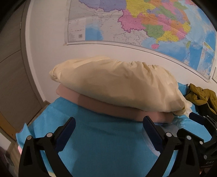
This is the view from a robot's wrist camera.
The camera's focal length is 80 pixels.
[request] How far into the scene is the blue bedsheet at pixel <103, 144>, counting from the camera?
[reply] The depth is 15.4 cm.
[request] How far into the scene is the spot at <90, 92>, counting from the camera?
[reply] The depth is 19.7 cm.
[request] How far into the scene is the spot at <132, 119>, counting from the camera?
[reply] The depth is 20.0 cm.
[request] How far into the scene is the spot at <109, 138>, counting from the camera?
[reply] The depth is 16.7 cm.
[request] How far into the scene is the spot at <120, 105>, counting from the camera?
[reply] The depth is 18.9 cm.
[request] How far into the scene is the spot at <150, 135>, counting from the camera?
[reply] The depth is 8.1 cm.
